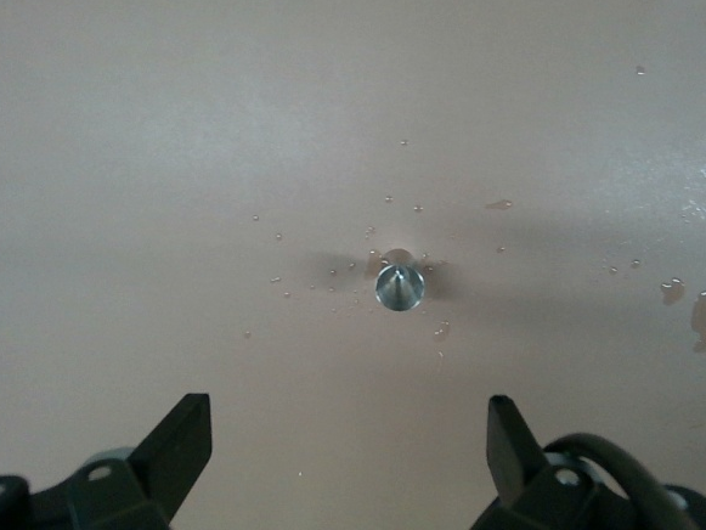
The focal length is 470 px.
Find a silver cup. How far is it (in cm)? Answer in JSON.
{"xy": [399, 288], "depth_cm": 46.3}
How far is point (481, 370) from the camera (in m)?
0.593
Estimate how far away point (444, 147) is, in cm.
55.6
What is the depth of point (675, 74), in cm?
53.8
